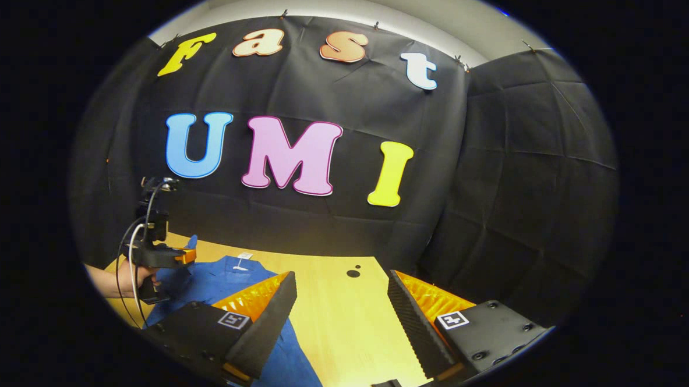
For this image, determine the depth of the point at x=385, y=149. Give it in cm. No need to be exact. 71 cm
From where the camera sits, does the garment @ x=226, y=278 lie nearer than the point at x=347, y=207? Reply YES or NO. YES
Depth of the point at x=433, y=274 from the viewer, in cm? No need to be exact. 82 cm
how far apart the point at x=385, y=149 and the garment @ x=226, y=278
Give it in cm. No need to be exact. 79 cm
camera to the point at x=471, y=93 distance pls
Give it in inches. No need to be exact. 26 in
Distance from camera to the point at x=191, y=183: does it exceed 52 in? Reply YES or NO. NO
